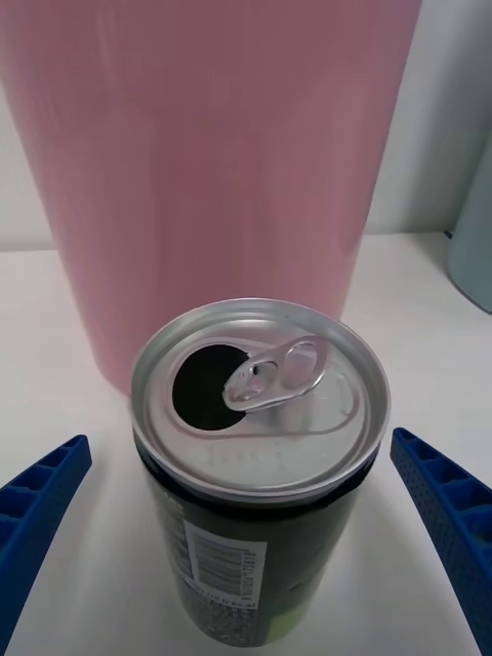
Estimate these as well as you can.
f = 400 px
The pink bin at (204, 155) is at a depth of 11.6 centimetres.
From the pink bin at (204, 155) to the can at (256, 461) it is 8.8 centimetres.
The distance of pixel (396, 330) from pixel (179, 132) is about 19.3 centimetres.
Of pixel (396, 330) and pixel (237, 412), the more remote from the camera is pixel (396, 330).
